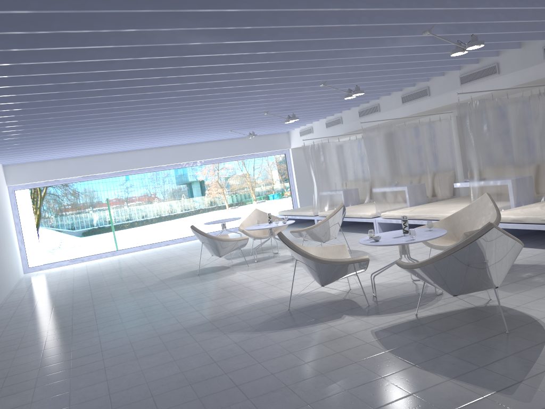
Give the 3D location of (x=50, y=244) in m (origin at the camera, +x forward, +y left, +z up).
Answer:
(12.35, 5.80, -1.05)

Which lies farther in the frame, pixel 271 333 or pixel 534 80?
pixel 534 80

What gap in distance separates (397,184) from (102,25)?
6.17 m

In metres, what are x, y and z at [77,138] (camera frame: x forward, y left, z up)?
(8.03, 3.32, 1.13)

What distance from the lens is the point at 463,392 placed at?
250 centimetres

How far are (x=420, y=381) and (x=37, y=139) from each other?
726 cm

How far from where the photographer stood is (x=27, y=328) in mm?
5417

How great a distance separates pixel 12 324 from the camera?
5.79 metres

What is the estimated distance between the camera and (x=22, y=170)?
34.5 ft

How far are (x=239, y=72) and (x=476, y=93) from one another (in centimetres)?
390

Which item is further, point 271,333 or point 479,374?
point 271,333

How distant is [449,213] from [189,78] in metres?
4.00

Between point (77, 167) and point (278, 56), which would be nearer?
point (278, 56)

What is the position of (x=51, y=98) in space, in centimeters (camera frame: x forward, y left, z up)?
(502, 235, 113)

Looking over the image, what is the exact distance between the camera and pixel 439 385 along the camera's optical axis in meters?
2.61

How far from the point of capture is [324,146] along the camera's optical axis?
405 inches

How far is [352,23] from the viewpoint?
401cm

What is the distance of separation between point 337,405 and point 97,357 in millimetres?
2347

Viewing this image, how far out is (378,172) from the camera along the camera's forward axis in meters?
8.18

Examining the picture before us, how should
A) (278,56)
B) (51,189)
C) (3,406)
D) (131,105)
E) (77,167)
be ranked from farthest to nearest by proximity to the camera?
(51,189) > (77,167) > (131,105) > (278,56) > (3,406)

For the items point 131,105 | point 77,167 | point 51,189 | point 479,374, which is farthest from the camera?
point 51,189

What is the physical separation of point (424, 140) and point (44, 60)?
21.8 ft

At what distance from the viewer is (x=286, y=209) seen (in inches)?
589
